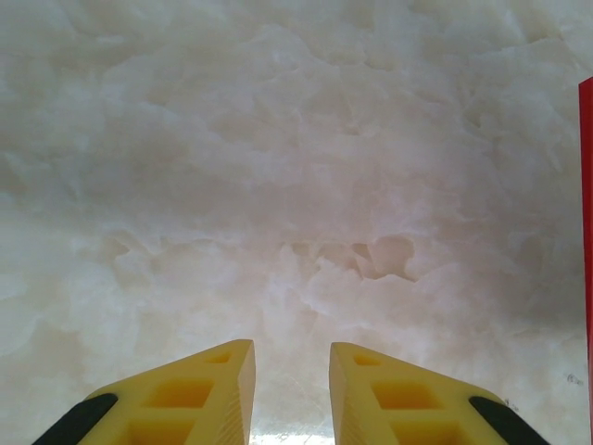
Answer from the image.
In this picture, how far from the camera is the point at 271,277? 201 mm.
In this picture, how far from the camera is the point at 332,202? 212 mm.
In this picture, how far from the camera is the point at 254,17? 206 mm.
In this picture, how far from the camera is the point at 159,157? 191 mm.
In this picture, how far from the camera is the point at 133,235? 186 mm.
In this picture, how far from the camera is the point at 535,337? 239 mm.
